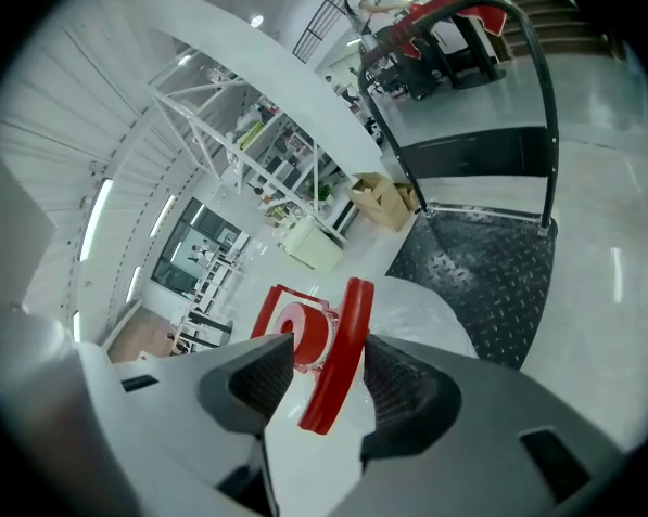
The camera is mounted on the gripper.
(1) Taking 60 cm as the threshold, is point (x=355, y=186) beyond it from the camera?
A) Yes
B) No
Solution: A) Yes
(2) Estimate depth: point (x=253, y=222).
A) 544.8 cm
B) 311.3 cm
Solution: A) 544.8 cm
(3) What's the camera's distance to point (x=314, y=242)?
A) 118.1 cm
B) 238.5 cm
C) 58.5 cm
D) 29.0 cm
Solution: A) 118.1 cm
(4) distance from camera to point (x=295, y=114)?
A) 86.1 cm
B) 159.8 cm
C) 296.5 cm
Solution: A) 86.1 cm
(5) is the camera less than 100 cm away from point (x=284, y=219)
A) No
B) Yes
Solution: A) No
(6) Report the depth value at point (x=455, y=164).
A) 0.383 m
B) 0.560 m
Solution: A) 0.383 m
